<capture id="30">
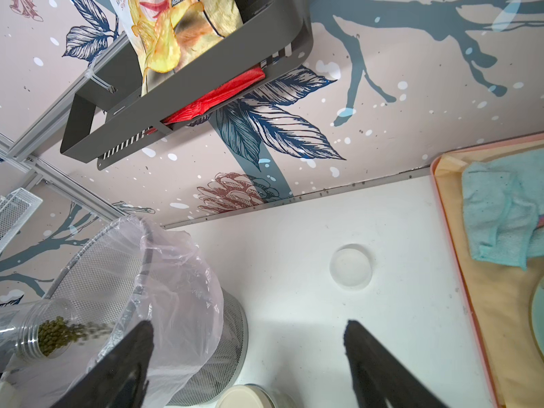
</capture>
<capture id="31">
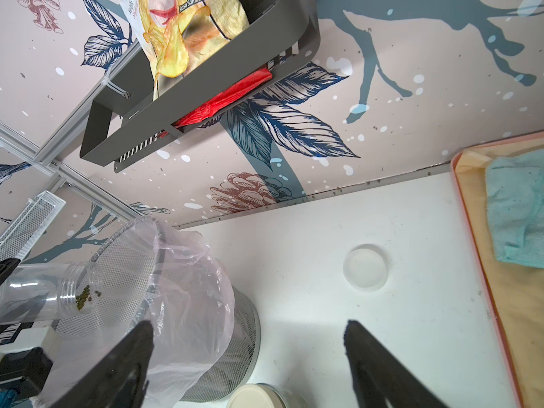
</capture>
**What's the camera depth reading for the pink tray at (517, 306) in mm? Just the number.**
265

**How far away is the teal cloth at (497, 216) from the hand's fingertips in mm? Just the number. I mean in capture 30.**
421

